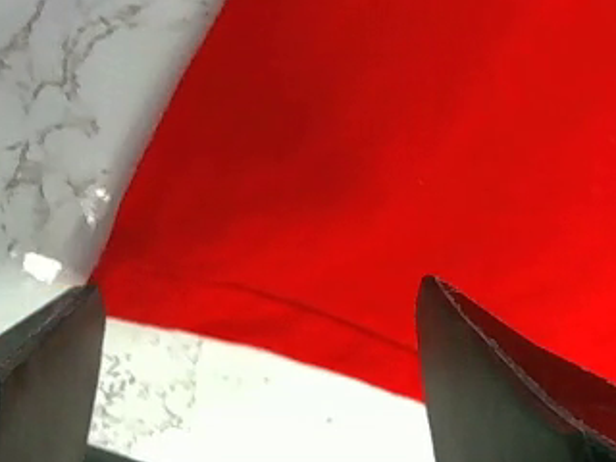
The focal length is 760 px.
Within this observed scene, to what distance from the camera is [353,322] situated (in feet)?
0.61

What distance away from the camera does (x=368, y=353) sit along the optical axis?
0.20 meters

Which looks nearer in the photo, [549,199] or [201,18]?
[201,18]

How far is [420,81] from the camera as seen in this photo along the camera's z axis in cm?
15.6

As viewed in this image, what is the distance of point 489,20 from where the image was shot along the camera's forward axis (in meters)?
0.15

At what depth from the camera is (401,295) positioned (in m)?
0.19

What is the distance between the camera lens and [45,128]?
138mm

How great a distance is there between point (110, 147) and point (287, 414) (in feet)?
0.30

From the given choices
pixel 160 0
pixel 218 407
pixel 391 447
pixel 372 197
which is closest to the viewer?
pixel 160 0

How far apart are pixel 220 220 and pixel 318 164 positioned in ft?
0.08

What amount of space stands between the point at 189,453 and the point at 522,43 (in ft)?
0.42

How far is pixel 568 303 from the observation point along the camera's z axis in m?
0.21

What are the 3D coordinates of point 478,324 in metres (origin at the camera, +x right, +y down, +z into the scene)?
(0.026, 0.014, 0.120)

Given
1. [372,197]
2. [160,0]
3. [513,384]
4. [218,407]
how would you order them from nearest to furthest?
[513,384] → [160,0] → [372,197] → [218,407]

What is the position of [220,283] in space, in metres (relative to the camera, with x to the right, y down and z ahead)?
(-0.020, 0.012, 0.169)

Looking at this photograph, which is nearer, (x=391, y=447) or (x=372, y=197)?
(x=372, y=197)

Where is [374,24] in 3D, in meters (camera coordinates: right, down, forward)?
(0.013, -0.040, 0.146)

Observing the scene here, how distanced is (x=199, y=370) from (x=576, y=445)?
117mm

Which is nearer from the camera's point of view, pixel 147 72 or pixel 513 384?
pixel 513 384

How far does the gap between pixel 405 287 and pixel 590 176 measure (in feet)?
0.17

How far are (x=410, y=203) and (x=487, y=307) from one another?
1.69 inches

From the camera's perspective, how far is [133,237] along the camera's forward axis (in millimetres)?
156

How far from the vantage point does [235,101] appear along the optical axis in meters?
0.15
